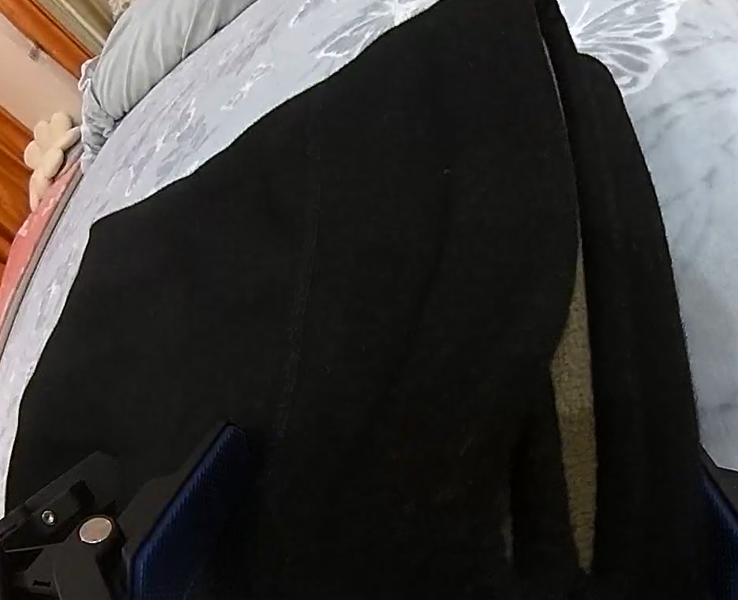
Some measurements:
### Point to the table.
Not in view

